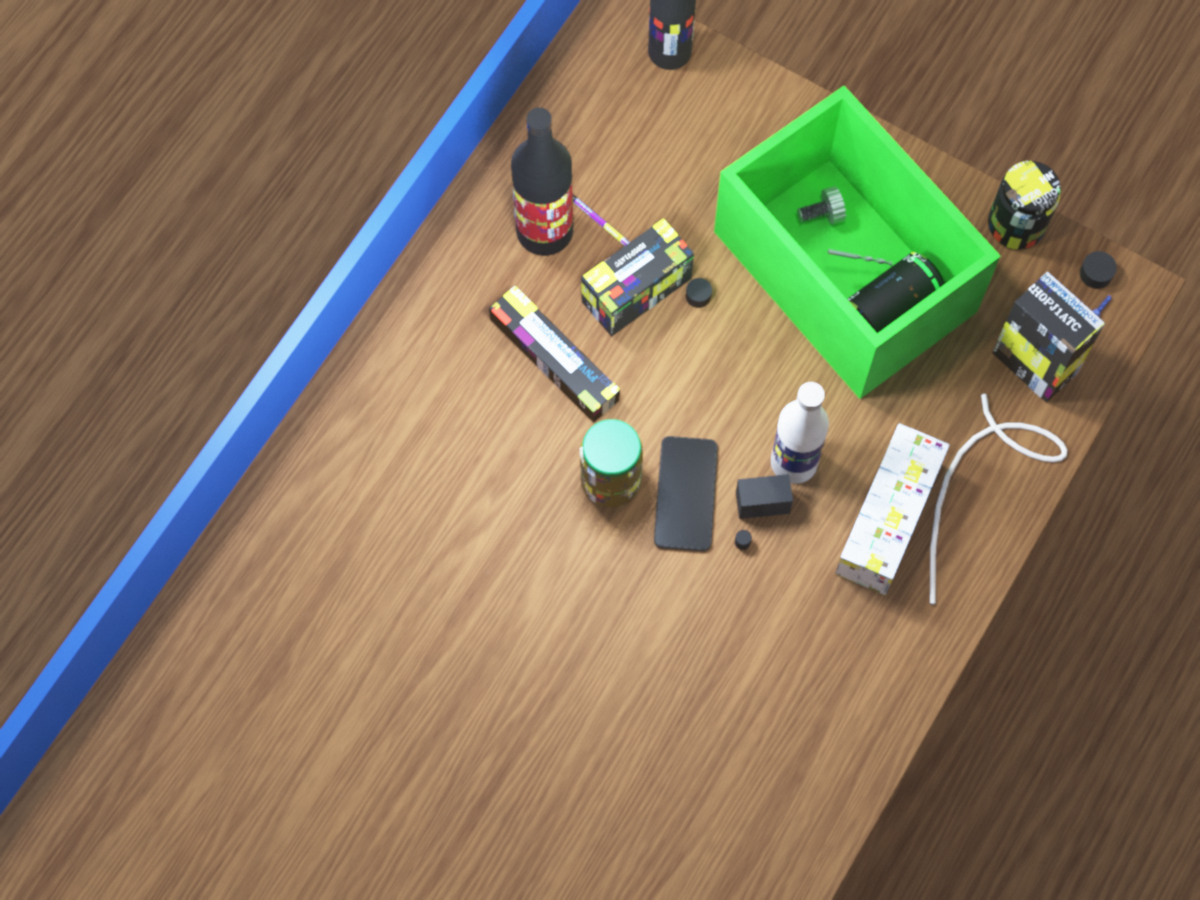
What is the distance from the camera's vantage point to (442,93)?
12.104 ft

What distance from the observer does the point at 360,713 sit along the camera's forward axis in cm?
262.1

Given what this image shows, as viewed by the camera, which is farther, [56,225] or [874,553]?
[56,225]

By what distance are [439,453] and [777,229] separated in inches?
20.15

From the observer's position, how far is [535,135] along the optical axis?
8.441ft

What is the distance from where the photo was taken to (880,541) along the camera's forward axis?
103.25 inches

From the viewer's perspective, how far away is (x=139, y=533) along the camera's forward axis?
3416mm

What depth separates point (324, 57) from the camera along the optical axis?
3713 millimetres

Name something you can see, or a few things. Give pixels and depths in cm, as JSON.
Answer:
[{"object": "box", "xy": [892, 509], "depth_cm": 263.7}, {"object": "bottle", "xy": [542, 188], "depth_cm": 265.5}]

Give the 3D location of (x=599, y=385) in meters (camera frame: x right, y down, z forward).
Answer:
(-0.001, -0.082, 2.726)

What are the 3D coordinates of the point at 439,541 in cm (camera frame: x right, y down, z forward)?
(-20.1, 11.5, 269.6)

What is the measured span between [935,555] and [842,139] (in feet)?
1.828

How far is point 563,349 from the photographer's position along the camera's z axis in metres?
2.743

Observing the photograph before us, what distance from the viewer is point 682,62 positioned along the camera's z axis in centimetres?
291.9

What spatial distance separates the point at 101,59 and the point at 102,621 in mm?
1482

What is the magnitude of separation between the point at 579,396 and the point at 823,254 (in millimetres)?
387

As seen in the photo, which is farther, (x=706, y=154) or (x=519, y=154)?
(x=706, y=154)

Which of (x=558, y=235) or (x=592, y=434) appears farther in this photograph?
(x=558, y=235)
